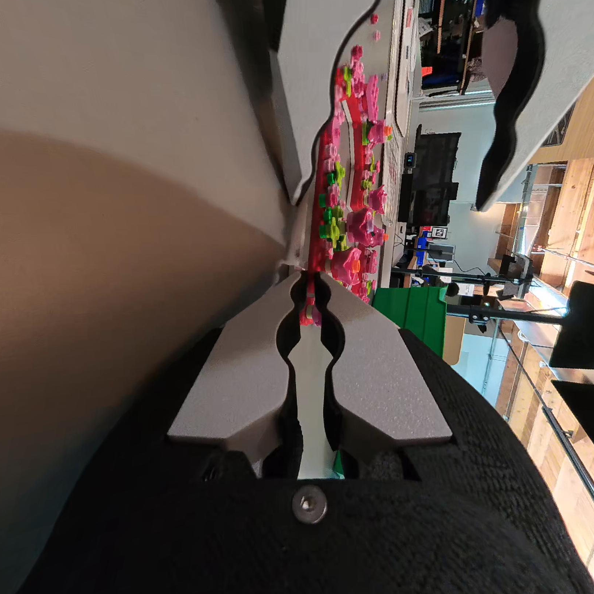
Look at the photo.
The camera is separated from the spot at [229, 270] by 11.2 cm.
The camera is separated from the spot at [144, 225] by 7.8 cm.
The camera is separated from the spot at [529, 507] by 5.0 cm.
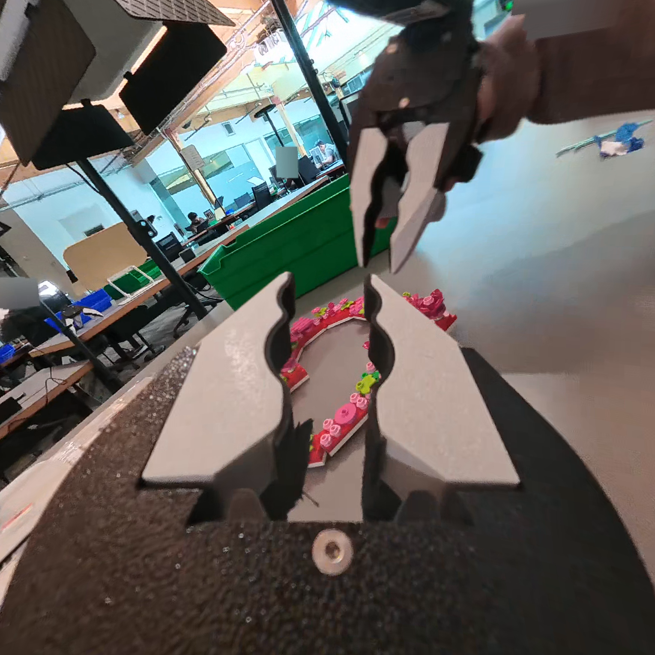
The camera is separated from the spot at [25, 76] by 37.8 cm.
The camera is separated from the spot at [98, 251] by 166.0 cm.
The camera is separated from the spot at [185, 257] by 198.8 cm.
